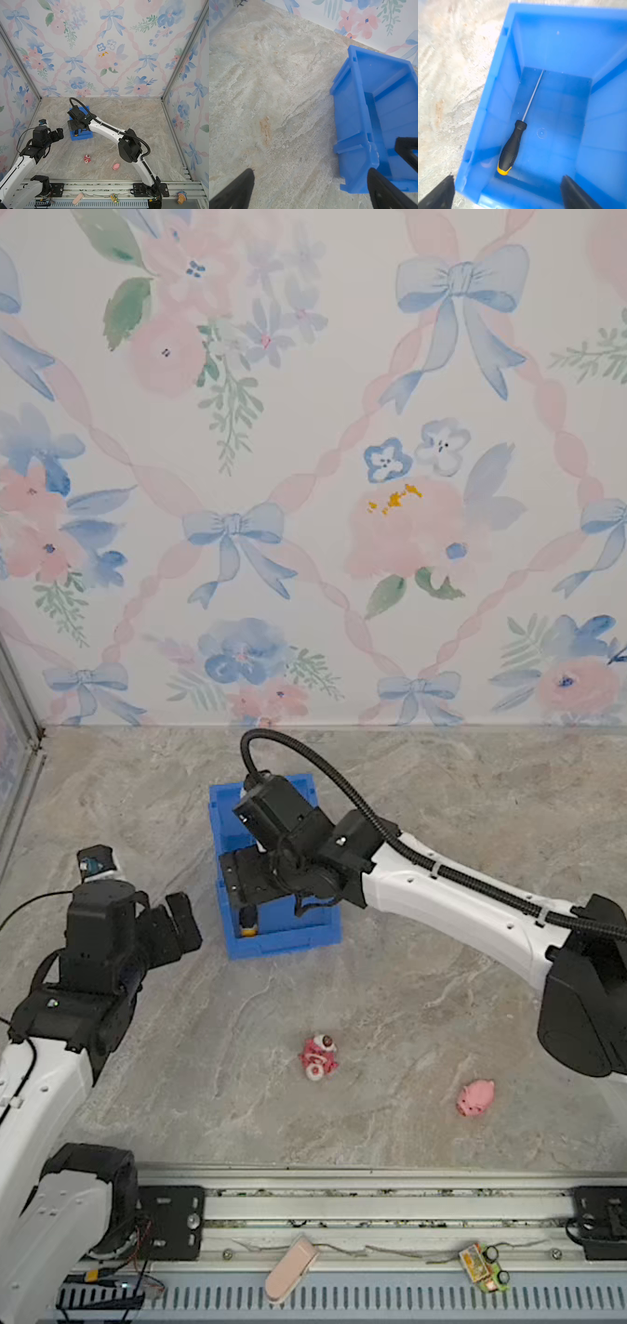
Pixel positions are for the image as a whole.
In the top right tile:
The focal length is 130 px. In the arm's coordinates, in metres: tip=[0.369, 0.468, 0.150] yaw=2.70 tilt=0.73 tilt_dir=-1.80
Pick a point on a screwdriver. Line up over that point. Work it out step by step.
Screwdriver: at (513, 146)
Going straight down, the gripper lands at: (526, 161)
Error right in the picture ≈ -0.021 m
Error up in the picture ≈ 0.023 m
Picture right, in the arm's axes = (cos(yaw), sin(yaw)) = (cos(2.70), sin(2.70)) = (-0.904, 0.427)
Picture up, in the arm's axes = (-sin(yaw), cos(yaw)) = (-0.427, -0.904)
Move = error right × picture right + error up × picture up = -0.021 × (-0.904, 0.427) + 0.023 × (-0.427, -0.904) = (0.009, -0.030) m
Goal = tip + move = (0.369, 0.468) + (0.009, -0.030) = (0.378, 0.438) m
Distance to move = √(0.009² + (-0.030)²) = 0.031 m
Lined up already (within 0.02 m)? 0.031 ≥ 0.02, so no
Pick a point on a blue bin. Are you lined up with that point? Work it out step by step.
Blue bin: at (493, 76)
Going straight down, the gripper lands at: (526, 161)
Error right in the picture ≈ -0.027 m
Error up in the picture ≈ 0.094 m
Picture right, in the arm's axes = (cos(yaw), sin(yaw)) = (cos(2.70), sin(2.70)) = (-0.904, 0.427)
Picture up, in the arm's axes = (-sin(yaw), cos(yaw)) = (-0.427, -0.904)
Move = error right × picture right + error up × picture up = -0.027 × (-0.904, 0.427) + 0.094 × (-0.427, -0.904) = (-0.016, -0.097) m
Goal = tip + move = (0.369, 0.468) + (-0.016, -0.097) = (0.353, 0.371) m
Distance to move = √((-0.016)² + (-0.097)²) = 0.098 m
Lined up (within 0.02 m)? 0.098 ≥ 0.02, so no
